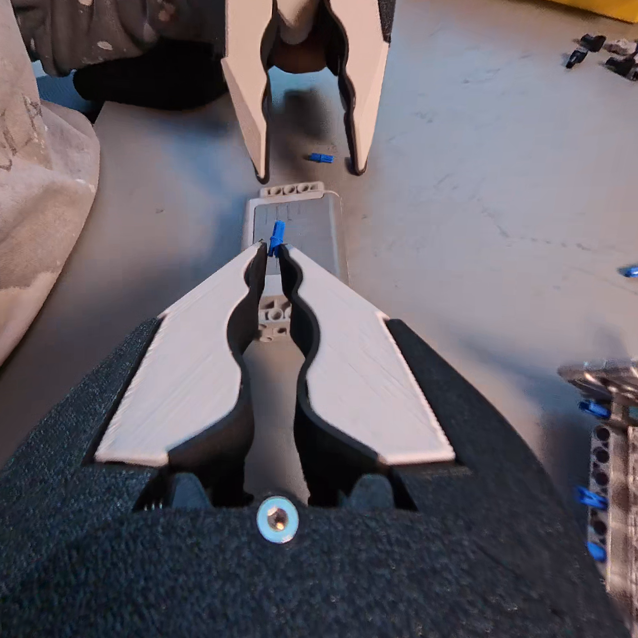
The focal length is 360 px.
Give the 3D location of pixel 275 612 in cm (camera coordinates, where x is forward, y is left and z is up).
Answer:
(4.6, 0.6, -3.4)

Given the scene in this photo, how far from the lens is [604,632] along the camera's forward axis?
2.11 inches

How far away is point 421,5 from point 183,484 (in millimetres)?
435

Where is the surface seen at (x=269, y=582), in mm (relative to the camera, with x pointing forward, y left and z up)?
(49, 7, -33)

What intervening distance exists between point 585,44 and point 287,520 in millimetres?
383

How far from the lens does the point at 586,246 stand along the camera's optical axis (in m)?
0.210

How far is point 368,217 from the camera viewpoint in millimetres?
227

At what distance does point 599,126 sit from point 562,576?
0.287 metres

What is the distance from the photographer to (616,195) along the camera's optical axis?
0.222 meters

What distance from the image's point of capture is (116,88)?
0.949 ft

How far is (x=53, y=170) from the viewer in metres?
0.217

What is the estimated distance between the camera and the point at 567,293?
0.653 ft

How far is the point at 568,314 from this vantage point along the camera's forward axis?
194mm

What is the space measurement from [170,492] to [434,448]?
0.152 feet

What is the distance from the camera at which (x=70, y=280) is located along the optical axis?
219 millimetres

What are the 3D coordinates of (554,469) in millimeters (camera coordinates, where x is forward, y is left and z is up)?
(167, -93, -59)
